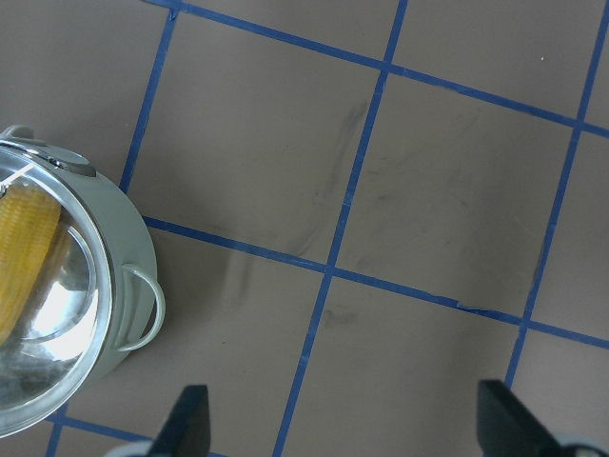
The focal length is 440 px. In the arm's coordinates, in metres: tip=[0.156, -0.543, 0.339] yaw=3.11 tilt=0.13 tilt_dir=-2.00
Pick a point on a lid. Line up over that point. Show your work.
Lid: at (55, 283)
Where the gripper would land: (303, 289)
Error right in the picture ~ -0.246 m
Error up in the picture ~ 0.017 m
Picture right, in the arm's axes = (cos(yaw), sin(yaw)) = (cos(3.11), sin(3.11)) = (-1.000, 0.032)
Picture up, in the arm's axes = (-sin(yaw), cos(yaw)) = (-0.032, -1.000)
Move = error right * picture right + error up * picture up = -0.246 * (-1.000, 0.032) + 0.017 * (-0.032, -1.000) = (0.245, -0.025) m
Target = tip + move = (0.156, -0.543) + (0.245, -0.025) = (0.401, -0.568) m
Length of the move = sqrt(0.245**2 + (-0.025)**2) = 0.246 m
Already lined up (within 0.02 m)? 0.246 >= 0.02, so no
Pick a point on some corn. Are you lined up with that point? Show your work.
Corn: at (30, 211)
Where the gripper would land: (303, 289)
Error right in the picture ~ -0.246 m
Error up in the picture ~ 0.084 m
Picture right, in the arm's axes = (cos(yaw), sin(yaw)) = (cos(3.11), sin(3.11)) = (-1.000, 0.032)
Picture up, in the arm's axes = (-sin(yaw), cos(yaw)) = (-0.032, -1.000)
Move = error right * picture right + error up * picture up = -0.246 * (-1.000, 0.032) + 0.084 * (-0.032, -1.000) = (0.243, -0.092) m
Target = tip + move = (0.156, -0.543) + (0.243, -0.092) = (0.399, -0.635) m
Length of the move = sqrt(0.243**2 + (-0.092)**2) = 0.260 m
Lined up (within 0.02 m)? 0.260 >= 0.02, so no
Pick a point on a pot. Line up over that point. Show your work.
Pot: at (55, 342)
Where the gripper would land: (303, 289)
Error right in the picture ~ -0.240 m
Error up in the picture ~ -0.039 m
Picture right, in the arm's axes = (cos(yaw), sin(yaw)) = (cos(3.11), sin(3.11)) = (-1.000, 0.032)
Picture up, in the arm's axes = (-sin(yaw), cos(yaw)) = (-0.032, -1.000)
Move = error right * picture right + error up * picture up = -0.240 * (-1.000, 0.032) + (-0.039) * (-0.032, -1.000) = (0.241, 0.031) m
Target = tip + move = (0.156, -0.543) + (0.241, 0.031) = (0.397, -0.512) m
Length of the move = sqrt(0.241**2 + 0.031**2) = 0.243 m
Already lined up (within 0.02 m)? 0.243 >= 0.02, so no
